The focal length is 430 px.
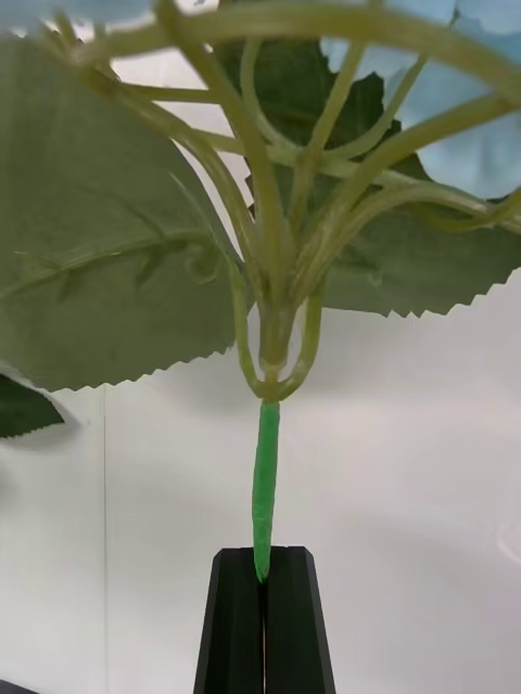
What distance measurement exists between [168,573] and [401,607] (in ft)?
0.40

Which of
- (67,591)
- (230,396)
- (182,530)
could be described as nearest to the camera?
(230,396)

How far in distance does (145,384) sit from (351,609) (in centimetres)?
15.3

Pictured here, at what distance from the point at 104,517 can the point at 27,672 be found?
0.499 feet

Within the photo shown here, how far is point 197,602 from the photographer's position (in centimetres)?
23.5

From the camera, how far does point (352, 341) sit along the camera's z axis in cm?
18.0

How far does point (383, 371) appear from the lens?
0.590ft

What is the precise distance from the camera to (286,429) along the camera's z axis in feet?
0.64

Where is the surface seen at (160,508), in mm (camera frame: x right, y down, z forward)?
(-50, 85, 225)

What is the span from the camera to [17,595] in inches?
10.63

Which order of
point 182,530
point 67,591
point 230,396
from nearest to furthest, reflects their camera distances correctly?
point 230,396 → point 182,530 → point 67,591

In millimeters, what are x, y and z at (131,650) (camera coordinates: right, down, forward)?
(-75, 184, 257)

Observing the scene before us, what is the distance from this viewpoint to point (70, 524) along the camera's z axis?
244 millimetres

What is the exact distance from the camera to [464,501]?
185 millimetres

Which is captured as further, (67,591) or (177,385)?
(67,591)

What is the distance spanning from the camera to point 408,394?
0.18 m

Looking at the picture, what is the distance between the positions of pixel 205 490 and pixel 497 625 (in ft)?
0.49

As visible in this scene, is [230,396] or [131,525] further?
[131,525]

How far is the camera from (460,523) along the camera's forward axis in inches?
7.39

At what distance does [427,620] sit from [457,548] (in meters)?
0.04

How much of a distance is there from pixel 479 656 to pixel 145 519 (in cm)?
17.7

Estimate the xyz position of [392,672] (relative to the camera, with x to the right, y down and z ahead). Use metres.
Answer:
(0.070, 0.166, 0.215)
